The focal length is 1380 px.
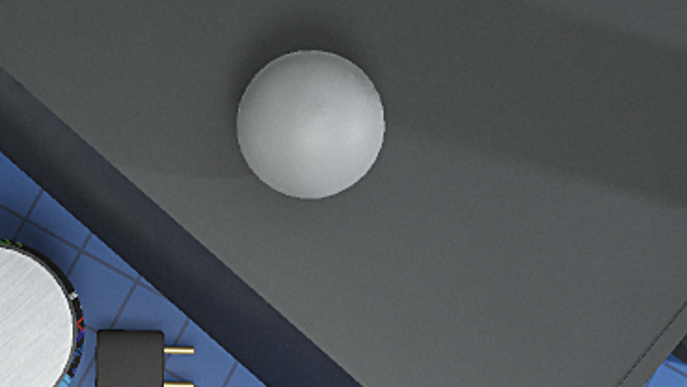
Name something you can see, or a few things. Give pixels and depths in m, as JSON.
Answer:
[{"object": "ball", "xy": [309, 123], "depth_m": 0.410}, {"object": "plug", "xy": [133, 367], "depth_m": 0.716}]

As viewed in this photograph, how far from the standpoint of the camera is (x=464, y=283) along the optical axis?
46.0cm

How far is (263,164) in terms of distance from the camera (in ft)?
1.38

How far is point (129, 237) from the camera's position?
609mm

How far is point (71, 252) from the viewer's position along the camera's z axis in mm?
742

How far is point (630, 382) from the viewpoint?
0.47m

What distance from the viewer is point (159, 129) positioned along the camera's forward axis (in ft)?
1.47

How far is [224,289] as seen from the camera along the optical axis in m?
0.51

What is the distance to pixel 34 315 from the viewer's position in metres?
0.62
